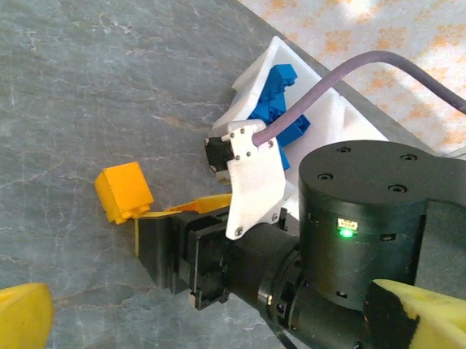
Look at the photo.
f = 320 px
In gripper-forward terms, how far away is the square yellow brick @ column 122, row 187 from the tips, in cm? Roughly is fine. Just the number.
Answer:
16
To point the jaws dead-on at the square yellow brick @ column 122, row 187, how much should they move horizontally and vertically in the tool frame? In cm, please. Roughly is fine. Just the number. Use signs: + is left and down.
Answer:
[+7, +5]
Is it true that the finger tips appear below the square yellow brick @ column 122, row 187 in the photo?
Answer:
yes
